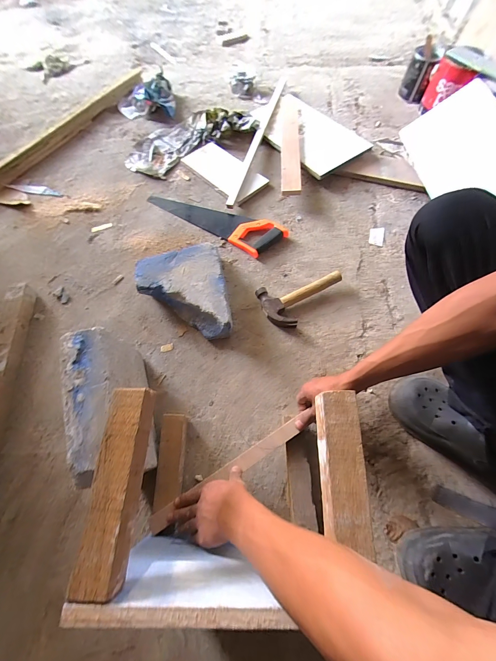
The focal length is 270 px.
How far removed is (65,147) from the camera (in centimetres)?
92.3

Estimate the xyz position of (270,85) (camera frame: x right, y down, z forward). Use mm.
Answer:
(92, -995, 1110)

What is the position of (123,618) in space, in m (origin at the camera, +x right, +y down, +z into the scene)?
(-0.112, 0.259, 0.246)

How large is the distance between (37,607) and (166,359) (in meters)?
0.46

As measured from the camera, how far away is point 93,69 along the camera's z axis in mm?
1094

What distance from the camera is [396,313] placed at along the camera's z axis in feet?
2.24

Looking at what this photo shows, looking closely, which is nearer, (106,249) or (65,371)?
(65,371)

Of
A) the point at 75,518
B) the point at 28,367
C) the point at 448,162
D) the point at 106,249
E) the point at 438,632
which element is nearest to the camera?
the point at 438,632

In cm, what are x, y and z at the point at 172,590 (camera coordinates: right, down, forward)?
(-7.6, 26.2, 27.6)

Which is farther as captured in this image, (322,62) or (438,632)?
(322,62)

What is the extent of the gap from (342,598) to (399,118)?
1.40 meters

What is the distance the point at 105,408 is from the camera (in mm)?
396

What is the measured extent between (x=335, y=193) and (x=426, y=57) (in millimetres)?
710

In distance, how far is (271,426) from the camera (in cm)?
57.6

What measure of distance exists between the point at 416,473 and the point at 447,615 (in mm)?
446

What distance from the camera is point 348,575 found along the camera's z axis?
0.19m

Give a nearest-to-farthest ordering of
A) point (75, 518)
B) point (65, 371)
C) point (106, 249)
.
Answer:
1. point (65, 371)
2. point (75, 518)
3. point (106, 249)

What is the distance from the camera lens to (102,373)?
1.360ft

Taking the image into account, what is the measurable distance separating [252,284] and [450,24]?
2.25m

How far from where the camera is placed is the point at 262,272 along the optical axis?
0.73 metres

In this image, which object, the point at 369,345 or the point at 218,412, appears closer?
the point at 218,412

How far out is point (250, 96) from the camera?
40.75 inches

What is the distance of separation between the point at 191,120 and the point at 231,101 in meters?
0.20
